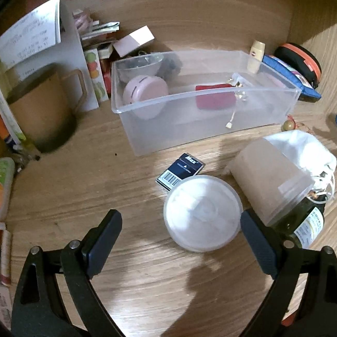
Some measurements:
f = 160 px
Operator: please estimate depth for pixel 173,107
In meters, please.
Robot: It's 0.160m away.
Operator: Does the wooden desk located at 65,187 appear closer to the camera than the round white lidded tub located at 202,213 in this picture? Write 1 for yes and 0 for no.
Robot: 0
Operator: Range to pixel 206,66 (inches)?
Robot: It's roughly 10.6in from the lens.
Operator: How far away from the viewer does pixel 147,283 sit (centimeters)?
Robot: Roughly 11.4cm from the viewpoint.
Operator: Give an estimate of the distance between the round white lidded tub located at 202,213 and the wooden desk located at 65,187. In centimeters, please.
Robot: approx 17.2cm
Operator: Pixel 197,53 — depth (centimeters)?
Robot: I'd estimate 24.0cm.
